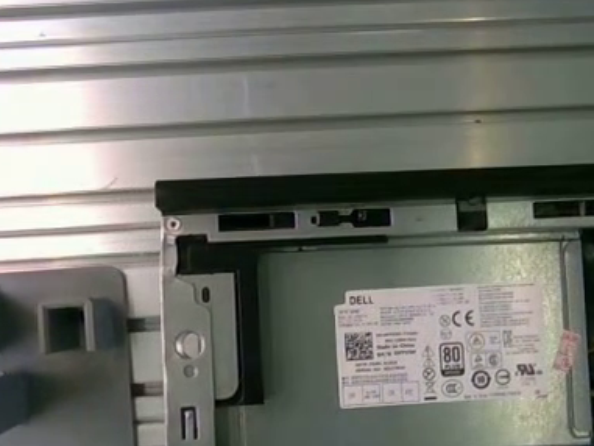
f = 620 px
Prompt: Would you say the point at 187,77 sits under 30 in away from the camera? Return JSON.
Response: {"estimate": true}

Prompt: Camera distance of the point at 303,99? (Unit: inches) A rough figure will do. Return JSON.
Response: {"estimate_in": 16}

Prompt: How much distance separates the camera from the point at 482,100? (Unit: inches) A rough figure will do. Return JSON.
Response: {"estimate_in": 16}

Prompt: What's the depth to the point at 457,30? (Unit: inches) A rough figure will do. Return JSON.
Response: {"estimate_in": 16}

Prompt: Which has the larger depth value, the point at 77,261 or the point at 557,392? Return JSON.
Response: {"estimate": "point at 77,261"}

